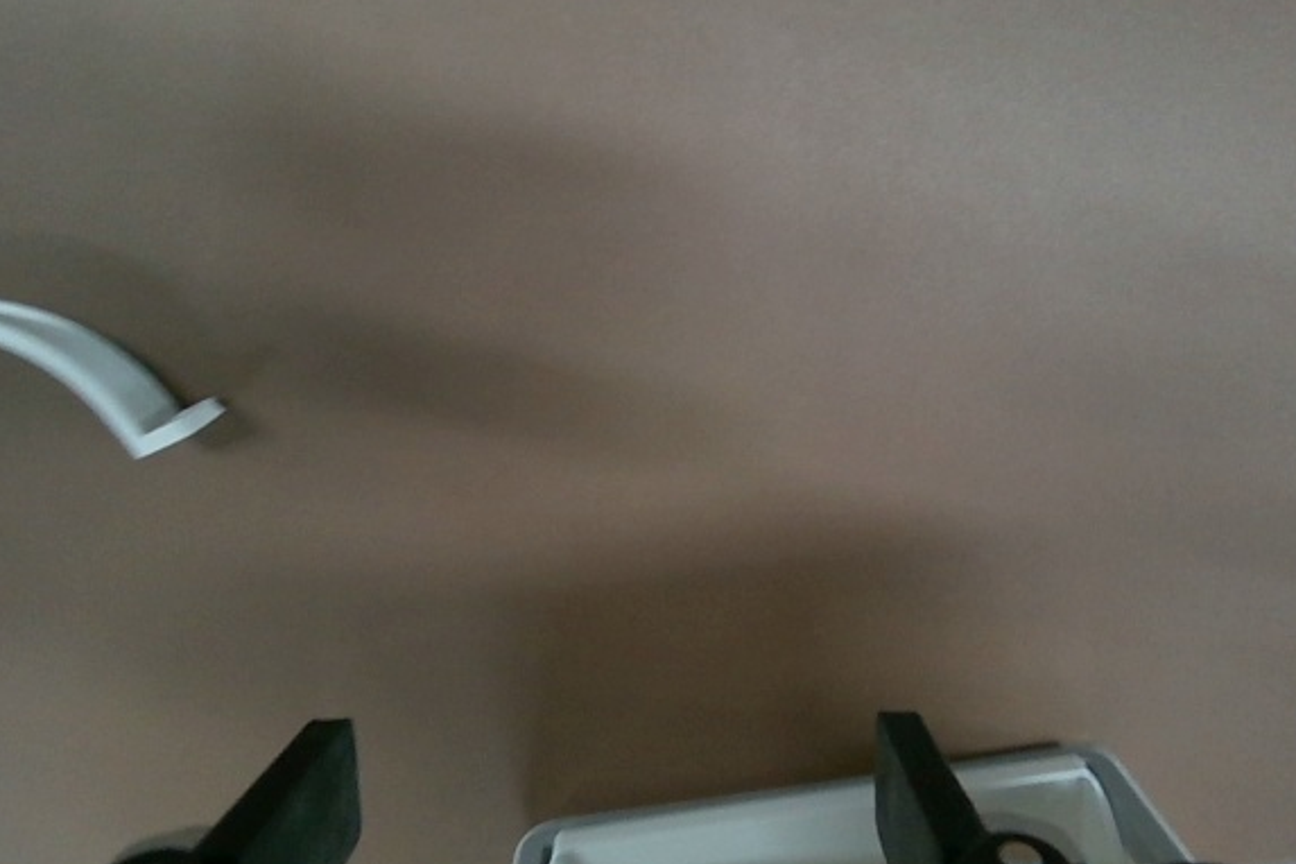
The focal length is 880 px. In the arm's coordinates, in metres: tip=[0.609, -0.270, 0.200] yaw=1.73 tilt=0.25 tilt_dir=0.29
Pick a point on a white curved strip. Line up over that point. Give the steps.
White curved strip: at (82, 358)
Spot straight below the gripper: (634, 394)
Gap right in the image ≈ -0.208 m
Gap up in the image ≈ 0.023 m
Image right, in the arm's axes = (cos(yaw), sin(yaw)) = (cos(1.73), sin(1.73)) = (-0.159, 0.987)
Image up, in the arm's axes = (-sin(yaw), cos(yaw)) = (-0.987, -0.159)
Move = gap right × image right + gap up × image up = -0.208 × (-0.159, 0.987) + 0.023 × (-0.987, -0.159) = (0.010, -0.209) m
Goal = tip + move = (0.609, -0.270) + (0.010, -0.209) = (0.619, -0.479) m
Distance to move = √(0.010² + (-0.209)²) = 0.209 m
Lined up before the move (within 0.02 m)? 0.209 ≥ 0.02, so no
